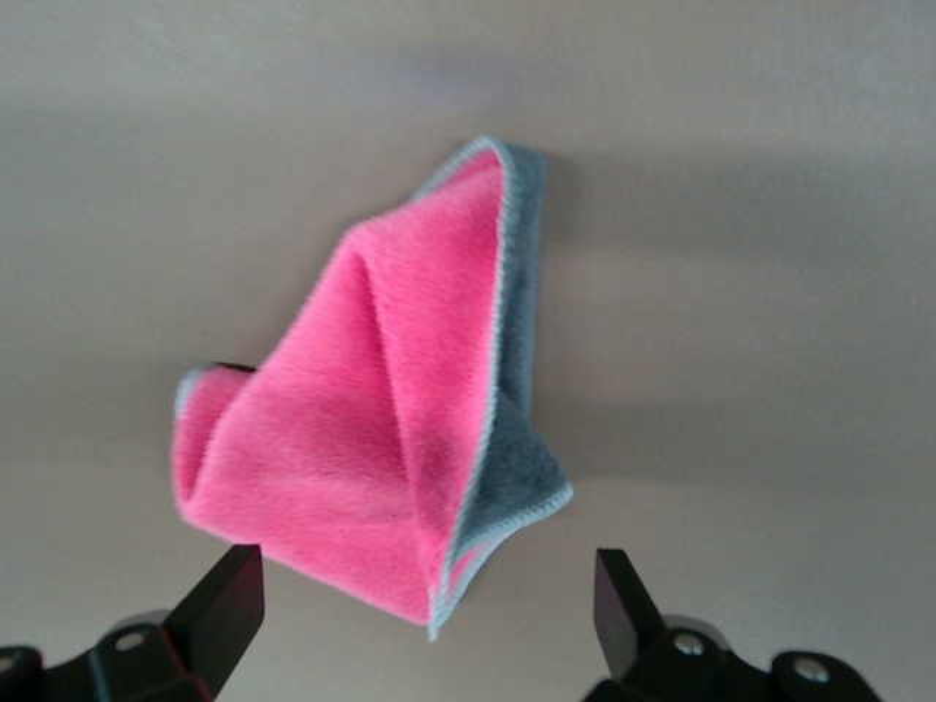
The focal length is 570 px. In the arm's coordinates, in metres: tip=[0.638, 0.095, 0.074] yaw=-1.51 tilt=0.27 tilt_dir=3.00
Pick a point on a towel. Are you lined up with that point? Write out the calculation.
Towel: pixel (378, 457)
Spot straight below the gripper: (441, 509)
Gap right in the image ~ -0.027 m
Gap up in the image ~ 0.001 m
Image right, in the arm's axes = (cos(yaw), sin(yaw)) = (cos(-1.51), sin(-1.51)) = (0.061, -0.998)
Image up, in the arm's axes = (-sin(yaw), cos(yaw)) = (0.998, 0.061)
Move = gap right * image right + gap up * image up = -0.027 * (0.061, -0.998) + 0.001 * (0.998, 0.061) = (-0.001, 0.027) m
New position = tip + move = (0.638, 0.095) + (-0.001, 0.027) = (0.637, 0.122) m
Distance to move = sqrt((-0.001)**2 + 0.027**2) = 0.027 m
Lined up (within 0.02 m)? 0.027 >= 0.02, so no
